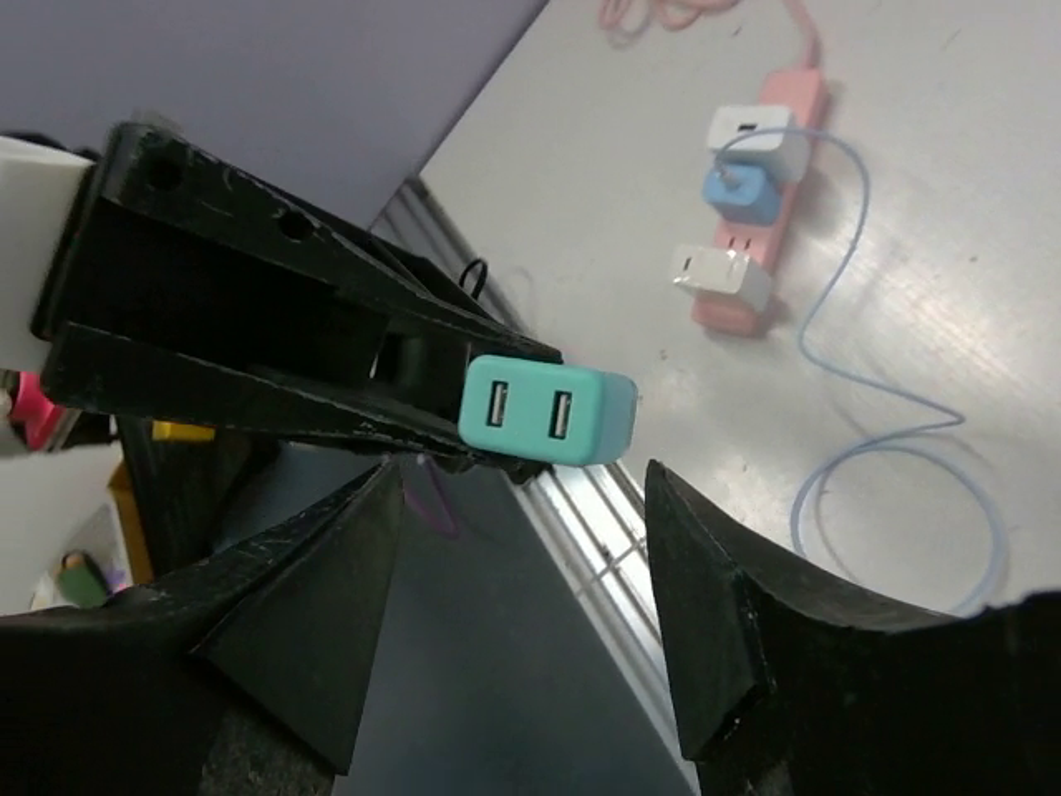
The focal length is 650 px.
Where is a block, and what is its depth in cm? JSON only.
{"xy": [547, 410], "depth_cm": 17.1}
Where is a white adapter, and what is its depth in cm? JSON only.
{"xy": [751, 123], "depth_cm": 43.7}
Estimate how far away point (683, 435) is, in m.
0.519
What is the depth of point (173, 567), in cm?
88.7
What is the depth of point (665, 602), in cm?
11.4
